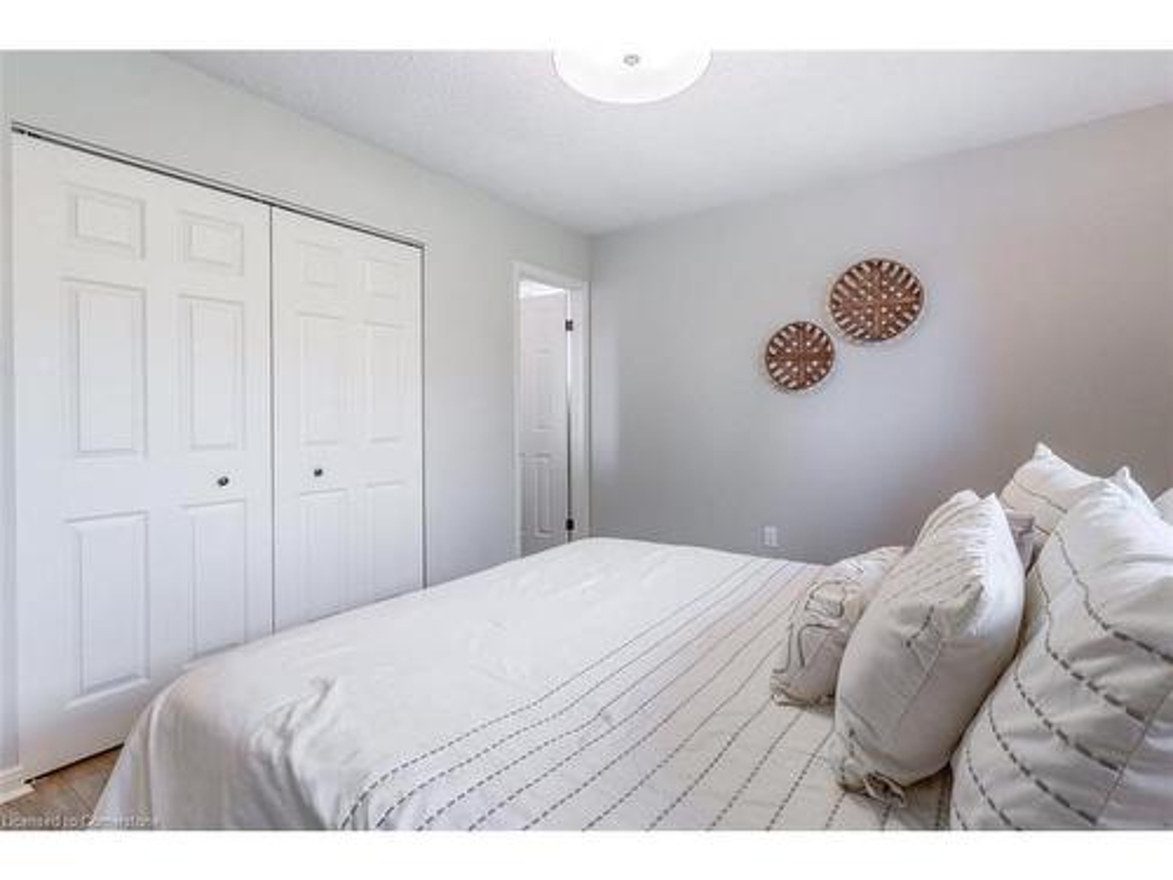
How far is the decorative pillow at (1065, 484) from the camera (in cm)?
141.2
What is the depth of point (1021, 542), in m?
1.27
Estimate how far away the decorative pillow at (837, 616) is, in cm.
109.4
